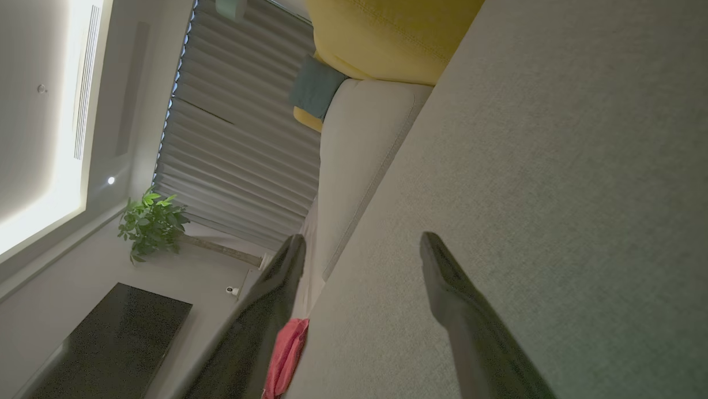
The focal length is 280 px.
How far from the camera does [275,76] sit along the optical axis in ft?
11.744

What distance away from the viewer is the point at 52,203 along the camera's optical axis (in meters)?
2.717

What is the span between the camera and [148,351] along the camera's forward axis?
7.401 feet

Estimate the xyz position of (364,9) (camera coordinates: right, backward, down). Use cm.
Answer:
(1.7, -49.6, -31.9)

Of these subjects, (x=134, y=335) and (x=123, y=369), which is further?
(x=134, y=335)

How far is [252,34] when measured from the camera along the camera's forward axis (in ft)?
11.171

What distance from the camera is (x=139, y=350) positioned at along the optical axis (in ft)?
7.318

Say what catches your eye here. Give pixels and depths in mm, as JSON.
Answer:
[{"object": "garment", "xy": [284, 352], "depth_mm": 506}]

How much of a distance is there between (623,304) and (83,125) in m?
3.760

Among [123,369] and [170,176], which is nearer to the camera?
[123,369]

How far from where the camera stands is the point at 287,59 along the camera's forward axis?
3.525 meters

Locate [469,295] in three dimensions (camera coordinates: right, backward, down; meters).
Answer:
(0.031, -0.074, 0.026)

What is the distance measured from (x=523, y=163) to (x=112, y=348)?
121.41 inches

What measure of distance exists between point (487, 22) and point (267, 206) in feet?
13.410

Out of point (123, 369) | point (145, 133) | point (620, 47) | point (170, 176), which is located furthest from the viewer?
point (170, 176)

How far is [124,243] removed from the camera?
3.193 m

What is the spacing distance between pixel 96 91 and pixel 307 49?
7.098 feet

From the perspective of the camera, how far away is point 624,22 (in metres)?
0.157
